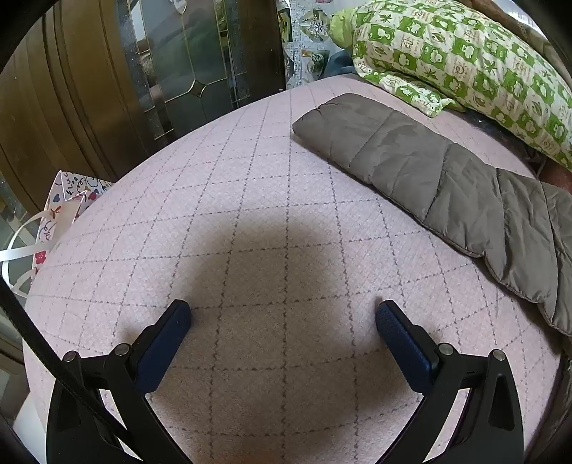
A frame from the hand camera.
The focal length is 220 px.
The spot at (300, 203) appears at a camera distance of 6.0 inches.
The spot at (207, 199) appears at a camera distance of 6.4 inches.
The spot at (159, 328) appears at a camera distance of 3.0 inches.
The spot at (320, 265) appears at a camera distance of 4.8 inches.
